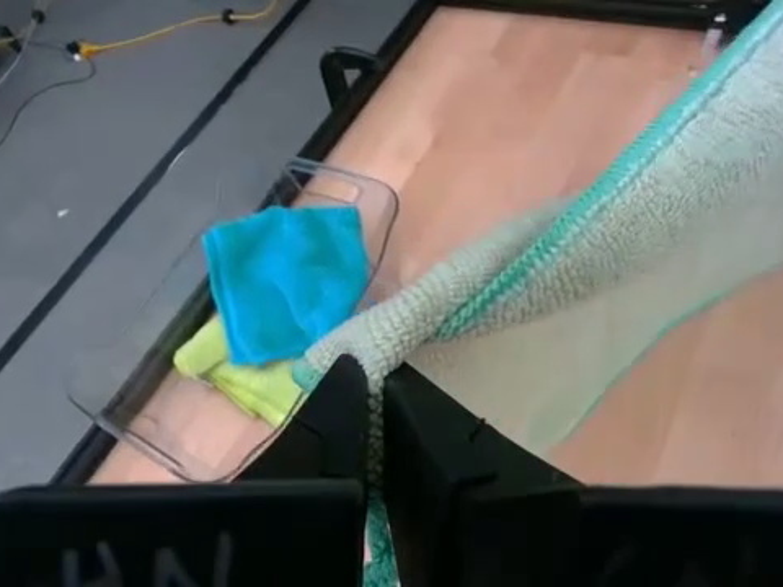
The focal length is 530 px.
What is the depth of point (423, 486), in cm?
6.8
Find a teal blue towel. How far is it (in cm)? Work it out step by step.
Pixel: (287, 260)
Opposite edges: (212, 296), (367, 266)
Size in the image = sqrt((367 - 212)^2 + (296 - 266)^2) = 158 px
True size ≈ 13.7 cm
Depth = focal length * true size / size in the image = 530 * 13.7 / 158 = 46.0 cm
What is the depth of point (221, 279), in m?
0.46
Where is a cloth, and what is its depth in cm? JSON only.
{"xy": [261, 390], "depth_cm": 43.5}
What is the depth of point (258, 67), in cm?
223.5
